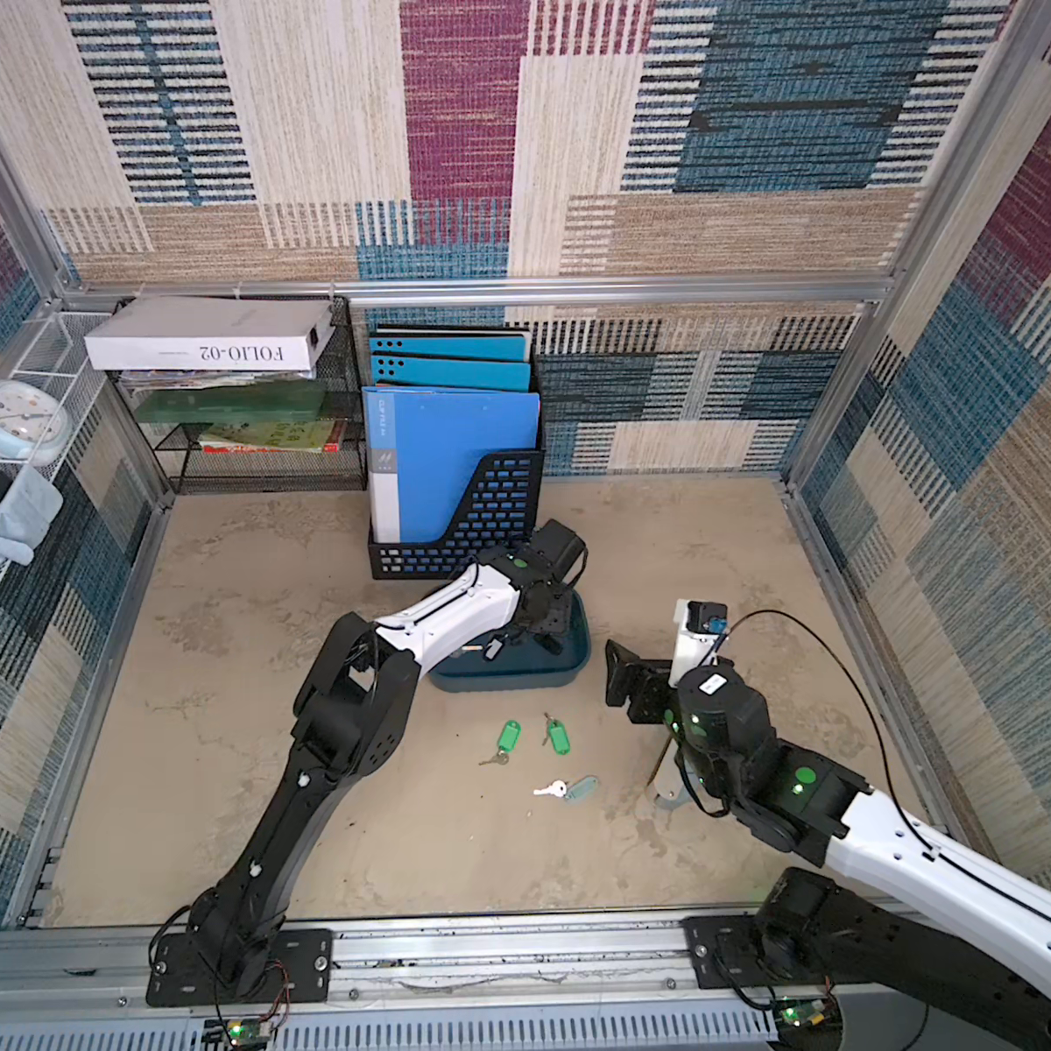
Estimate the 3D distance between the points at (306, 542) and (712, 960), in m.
0.82
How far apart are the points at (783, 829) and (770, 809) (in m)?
0.02
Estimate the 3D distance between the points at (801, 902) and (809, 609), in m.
0.53
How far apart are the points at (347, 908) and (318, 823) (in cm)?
22.5
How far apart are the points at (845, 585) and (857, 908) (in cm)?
64.1
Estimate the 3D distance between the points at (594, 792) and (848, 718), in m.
0.39
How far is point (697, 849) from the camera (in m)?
0.83
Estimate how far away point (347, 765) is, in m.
0.60
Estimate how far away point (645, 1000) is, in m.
0.73
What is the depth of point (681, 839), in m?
0.84
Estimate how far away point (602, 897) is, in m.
0.80
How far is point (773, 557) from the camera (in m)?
1.13
